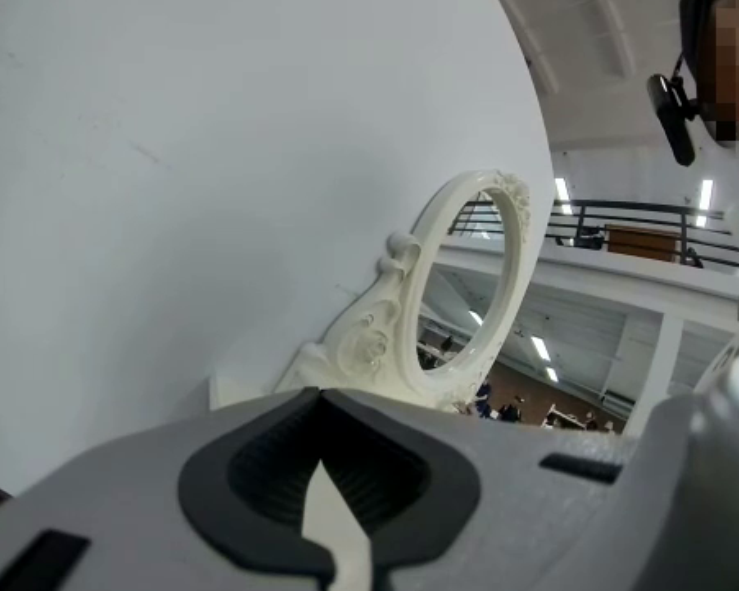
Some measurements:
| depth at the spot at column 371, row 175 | 45.8 centimeters |
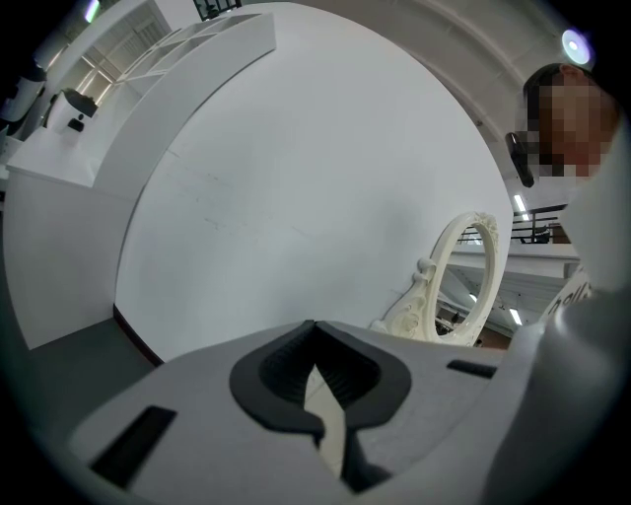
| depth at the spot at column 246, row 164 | 44.8 centimeters |
